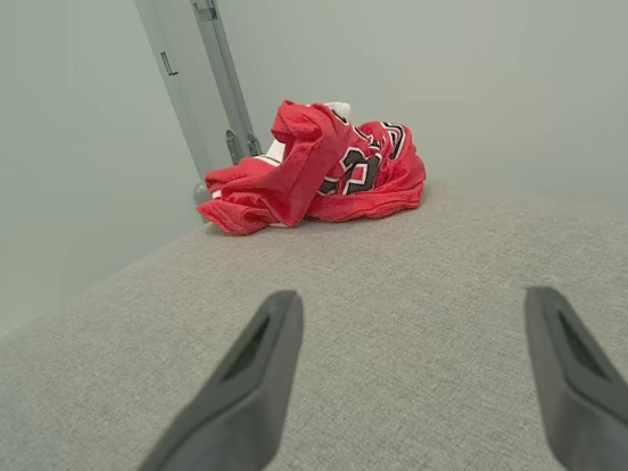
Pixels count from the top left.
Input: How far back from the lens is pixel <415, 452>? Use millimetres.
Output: 242
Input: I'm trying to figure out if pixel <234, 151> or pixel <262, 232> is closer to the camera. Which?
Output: pixel <262, 232>
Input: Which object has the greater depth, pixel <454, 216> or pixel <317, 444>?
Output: pixel <454, 216>
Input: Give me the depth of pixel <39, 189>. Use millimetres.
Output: 849
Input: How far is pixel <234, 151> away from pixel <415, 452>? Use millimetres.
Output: 1136
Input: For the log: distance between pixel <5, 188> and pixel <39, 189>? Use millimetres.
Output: 42
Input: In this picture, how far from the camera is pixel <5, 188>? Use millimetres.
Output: 822
